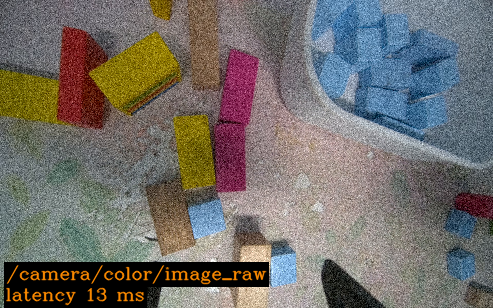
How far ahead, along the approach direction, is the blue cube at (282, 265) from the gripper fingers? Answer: 5 cm
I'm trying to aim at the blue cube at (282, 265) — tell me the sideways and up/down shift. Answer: 4 cm right, then 8 cm down
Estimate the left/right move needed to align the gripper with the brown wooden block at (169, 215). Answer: 6 cm left
